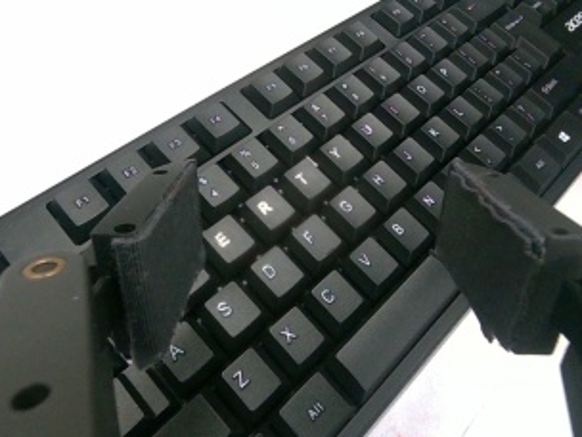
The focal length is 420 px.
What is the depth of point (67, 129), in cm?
17.1
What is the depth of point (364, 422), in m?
0.126
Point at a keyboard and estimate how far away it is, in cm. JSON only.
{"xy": [496, 83], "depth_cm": 19.5}
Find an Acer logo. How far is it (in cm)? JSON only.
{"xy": [579, 20], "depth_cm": 23.7}
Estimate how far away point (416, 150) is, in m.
0.168
